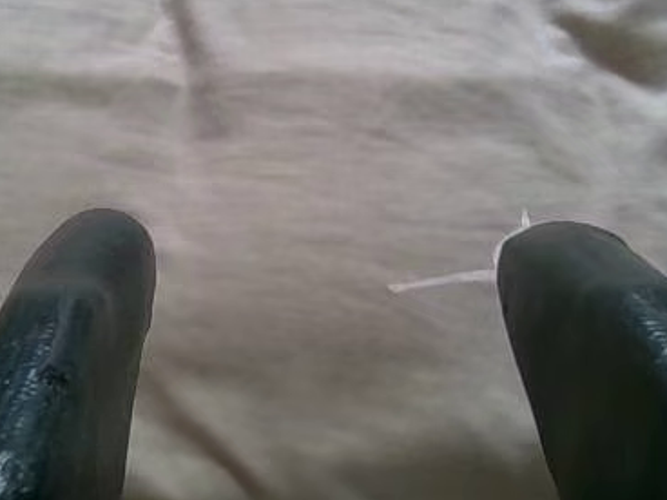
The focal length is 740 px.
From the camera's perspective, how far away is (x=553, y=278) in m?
0.091

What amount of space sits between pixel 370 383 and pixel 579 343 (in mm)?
132

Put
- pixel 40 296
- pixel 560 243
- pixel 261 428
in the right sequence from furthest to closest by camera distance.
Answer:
pixel 261 428 → pixel 560 243 → pixel 40 296

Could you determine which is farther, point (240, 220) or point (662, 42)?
point (662, 42)

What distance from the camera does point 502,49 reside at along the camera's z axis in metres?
0.250

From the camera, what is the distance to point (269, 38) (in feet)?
0.808

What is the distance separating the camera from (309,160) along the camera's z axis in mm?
230

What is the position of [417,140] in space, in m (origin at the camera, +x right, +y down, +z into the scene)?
(0.026, -0.035, 0.235)

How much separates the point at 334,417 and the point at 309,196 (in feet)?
0.216

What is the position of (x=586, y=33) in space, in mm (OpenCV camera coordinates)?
(86, -74, 255)

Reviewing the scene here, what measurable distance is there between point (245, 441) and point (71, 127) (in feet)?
0.366

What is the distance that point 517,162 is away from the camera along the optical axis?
0.770 ft

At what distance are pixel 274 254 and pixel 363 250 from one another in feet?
0.087

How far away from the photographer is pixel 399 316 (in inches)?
8.52

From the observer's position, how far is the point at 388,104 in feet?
0.785

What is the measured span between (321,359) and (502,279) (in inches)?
4.39

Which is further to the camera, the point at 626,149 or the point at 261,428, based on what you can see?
the point at 626,149

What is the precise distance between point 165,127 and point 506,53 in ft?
0.382

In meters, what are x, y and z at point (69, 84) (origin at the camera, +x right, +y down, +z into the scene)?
(-0.087, -0.055, 0.234)

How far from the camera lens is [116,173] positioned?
0.225 metres

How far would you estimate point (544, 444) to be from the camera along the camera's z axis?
0.317ft

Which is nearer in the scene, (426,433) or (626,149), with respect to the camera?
(426,433)

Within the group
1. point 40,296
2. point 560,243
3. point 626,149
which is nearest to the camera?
point 40,296
